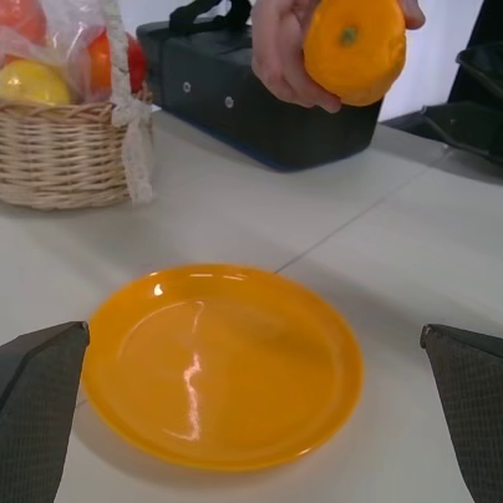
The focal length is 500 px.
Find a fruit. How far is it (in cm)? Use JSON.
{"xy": [354, 49], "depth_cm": 30.0}
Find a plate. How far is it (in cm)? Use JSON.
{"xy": [220, 367], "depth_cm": 34.4}
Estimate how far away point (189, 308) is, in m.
0.39
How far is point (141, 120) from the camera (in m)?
0.48
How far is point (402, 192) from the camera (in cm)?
59.2
